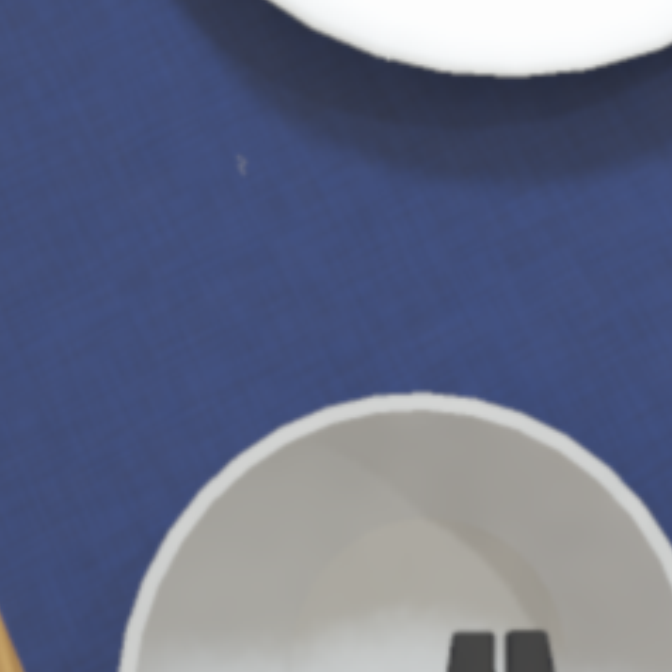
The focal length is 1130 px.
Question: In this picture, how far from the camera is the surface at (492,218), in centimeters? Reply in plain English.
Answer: The camera is separated from the surface at (492,218) by 26.0 cm.

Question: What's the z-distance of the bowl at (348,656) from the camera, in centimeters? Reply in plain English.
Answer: The estimated depth of the bowl at (348,656) from the camera is 25.4 cm.

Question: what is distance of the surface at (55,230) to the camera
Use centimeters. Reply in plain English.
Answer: The surface at (55,230) is at a depth of 27.7 cm.

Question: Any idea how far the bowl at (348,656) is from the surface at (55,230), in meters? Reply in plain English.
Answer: The real-world distance between the bowl at (348,656) and the surface at (55,230) is approximately 0.119 m.

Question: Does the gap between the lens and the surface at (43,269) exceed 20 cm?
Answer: Yes

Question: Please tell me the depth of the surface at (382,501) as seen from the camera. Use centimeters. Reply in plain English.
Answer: The surface at (382,501) sits 25.2 cm from the camera.

